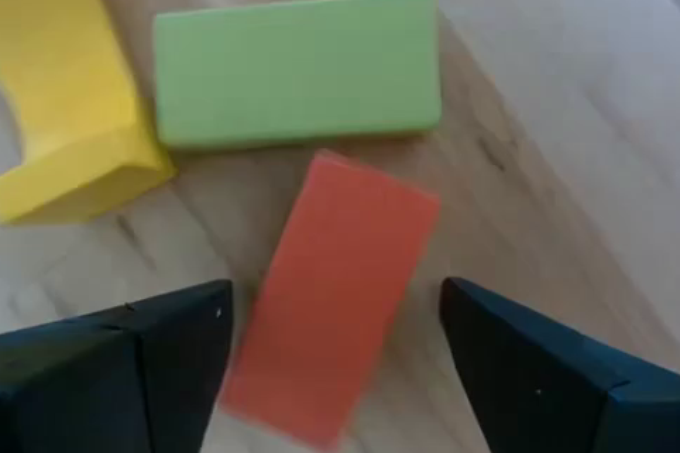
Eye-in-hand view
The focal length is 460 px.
Vertical direction in the photo, the green block at 295,68 to the red block at 332,298: down.
To reach the yellow arch, the red block at 332,298 would have to move horizontally in the image, toward the left.
Horizontal move in the image needed to bring the yellow arch to the green block at 295,68: right.
